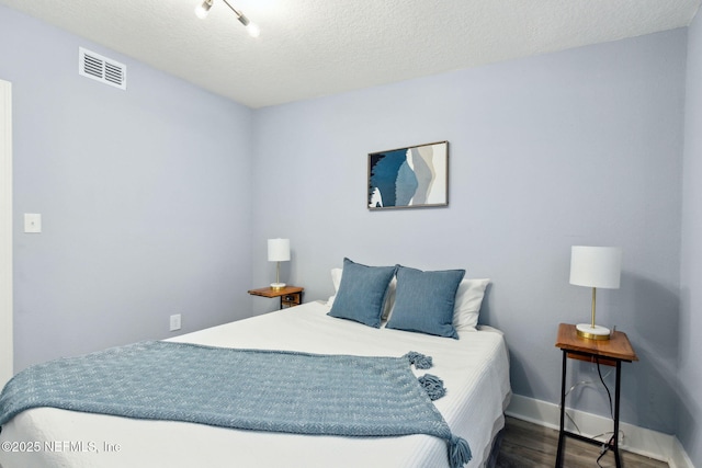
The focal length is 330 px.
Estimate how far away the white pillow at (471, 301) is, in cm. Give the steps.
Edges: (476, 278), (460, 331)
True size ≈ 37.5 cm
Size in pixels = sqrt((476 - 460)^2 + (331 - 278)^2) = 55 px
Depth = focal length * true size / size in pixels = 330 * 37.5 / 55 = 225.0 cm
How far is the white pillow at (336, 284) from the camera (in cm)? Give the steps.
Edges: (336, 267), (331, 306)
True size ≈ 33.3 cm
Size in pixels = sqrt((336 - 331)^2 + (306 - 267)^2) = 39 px
Depth = focal length * true size / size in pixels = 330 * 33.3 / 39 = 281.8 cm
